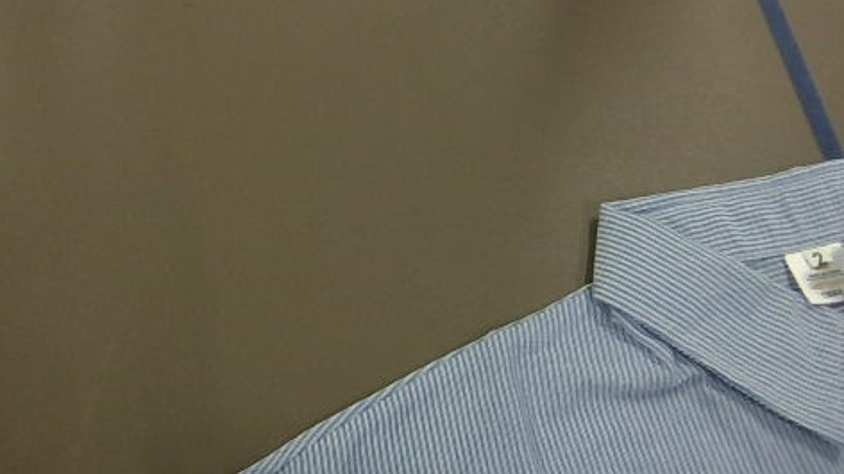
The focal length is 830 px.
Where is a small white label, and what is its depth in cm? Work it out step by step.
Pixel: (819, 269)
Edges: (813, 247), (827, 302)
Apparent span = sqrt((827 - 813)^2 + (302 - 247)^2) = 57 px
Physical span: about 2.4 cm
Depth = focal length * physical span / apparent span = 830 * 2.4 / 57 = 34.9 cm
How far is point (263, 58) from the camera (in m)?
0.38
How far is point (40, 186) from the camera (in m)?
0.35
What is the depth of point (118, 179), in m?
0.36
